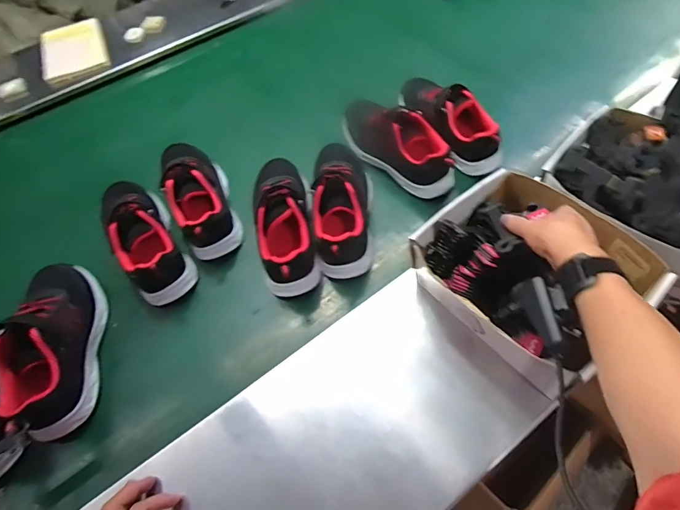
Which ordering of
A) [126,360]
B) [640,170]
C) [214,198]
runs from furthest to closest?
[214,198], [126,360], [640,170]

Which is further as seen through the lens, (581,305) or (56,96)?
(56,96)

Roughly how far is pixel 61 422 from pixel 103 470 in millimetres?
76

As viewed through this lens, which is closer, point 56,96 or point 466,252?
point 466,252

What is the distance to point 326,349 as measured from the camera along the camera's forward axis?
0.541 meters

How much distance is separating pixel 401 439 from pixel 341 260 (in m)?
0.250

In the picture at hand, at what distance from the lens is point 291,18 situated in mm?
1065

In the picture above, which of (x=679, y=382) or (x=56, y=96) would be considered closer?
(x=679, y=382)

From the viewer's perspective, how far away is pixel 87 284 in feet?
2.073

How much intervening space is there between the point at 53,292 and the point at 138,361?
145 millimetres

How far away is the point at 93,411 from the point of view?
21.47 inches

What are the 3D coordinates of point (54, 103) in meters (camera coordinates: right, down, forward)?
(-0.573, -0.307, 0.901)

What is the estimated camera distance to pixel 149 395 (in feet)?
1.782

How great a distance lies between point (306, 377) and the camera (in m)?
0.525

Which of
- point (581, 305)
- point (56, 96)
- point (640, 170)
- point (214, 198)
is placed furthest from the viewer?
point (56, 96)

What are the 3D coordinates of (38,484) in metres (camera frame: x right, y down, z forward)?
(-0.341, 0.262, 0.510)

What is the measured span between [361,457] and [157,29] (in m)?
1.014

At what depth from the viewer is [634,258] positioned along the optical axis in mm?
460

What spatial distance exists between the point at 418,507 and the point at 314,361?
0.659 feet

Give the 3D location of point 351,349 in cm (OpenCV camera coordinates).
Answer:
(1.7, 12.2, 54.2)

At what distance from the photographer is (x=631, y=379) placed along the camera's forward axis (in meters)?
0.262

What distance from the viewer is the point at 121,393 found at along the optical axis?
555 mm

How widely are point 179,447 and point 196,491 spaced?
0.053 metres
